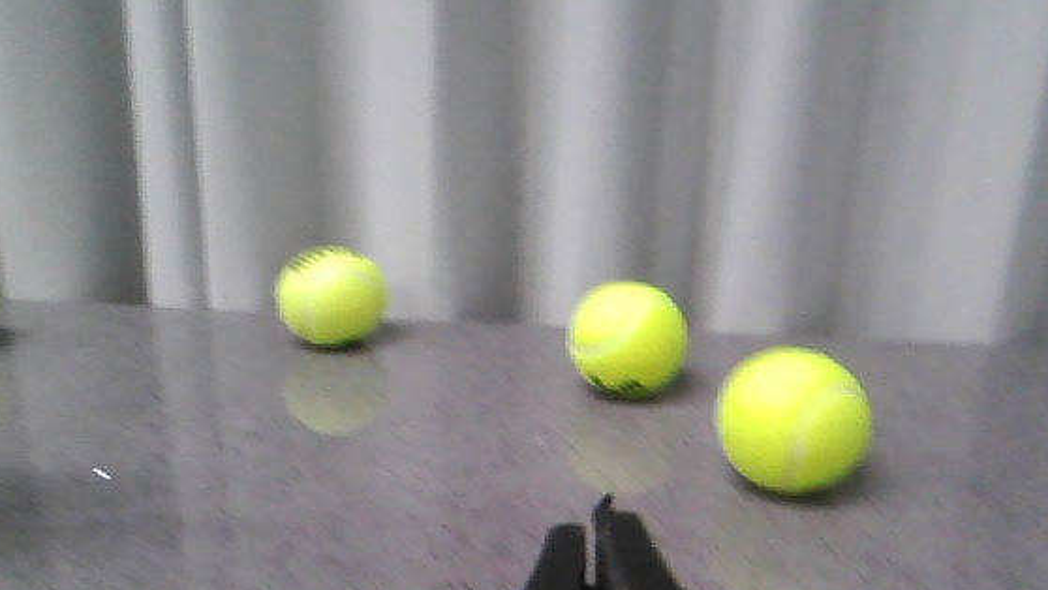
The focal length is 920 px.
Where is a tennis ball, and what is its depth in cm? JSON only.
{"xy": [793, 412], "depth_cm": 40.5}
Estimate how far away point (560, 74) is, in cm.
64.6
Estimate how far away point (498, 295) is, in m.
0.714
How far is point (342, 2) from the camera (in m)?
0.644
